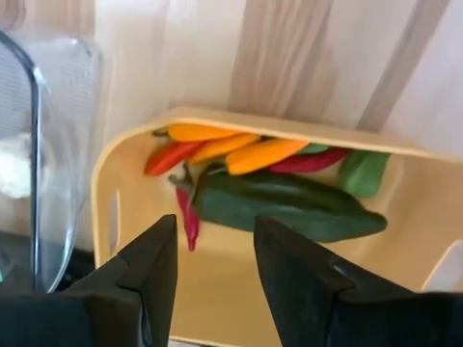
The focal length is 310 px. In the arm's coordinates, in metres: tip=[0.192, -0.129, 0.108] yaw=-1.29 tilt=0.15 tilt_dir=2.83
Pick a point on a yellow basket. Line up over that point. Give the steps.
Yellow basket: at (429, 253)
Going straight down, the gripper lands at: (217, 140)
Offset right in the picture ≈ 0.133 m
Offset up in the picture ≈ -0.062 m
Picture right, in the arm's axes = (cos(yaw), sin(yaw)) = (cos(-1.29), sin(-1.29)) = (0.277, -0.961)
Picture up, in the arm's axes = (-sin(yaw), cos(yaw)) = (0.961, 0.277)
Move = offset right × picture right + offset up × picture up = 0.133 × (0.277, -0.961) + (-0.062) × (0.961, 0.277) = (-0.023, -0.145) m
Goal = tip + move = (0.192, -0.129) + (-0.023, -0.145) = (0.169, -0.274) m
Length of the move = √((-0.023)² + (-0.145)²) = 0.147 m
Already lined up (within 0.02 m)? 0.147 ≥ 0.02, so no
